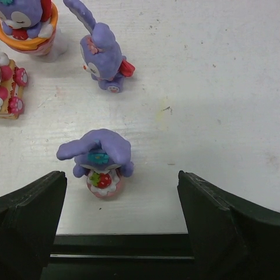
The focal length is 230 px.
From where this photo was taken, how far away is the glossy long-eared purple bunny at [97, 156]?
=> ~13.7 cm
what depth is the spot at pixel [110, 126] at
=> ~20.1 cm
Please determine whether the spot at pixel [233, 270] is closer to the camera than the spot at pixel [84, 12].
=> yes
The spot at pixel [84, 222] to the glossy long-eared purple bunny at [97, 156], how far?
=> ~7.7 cm
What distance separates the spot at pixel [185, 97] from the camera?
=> ~20.9 cm
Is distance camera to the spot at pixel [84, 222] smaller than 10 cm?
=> no
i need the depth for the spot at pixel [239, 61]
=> ~21.7 cm
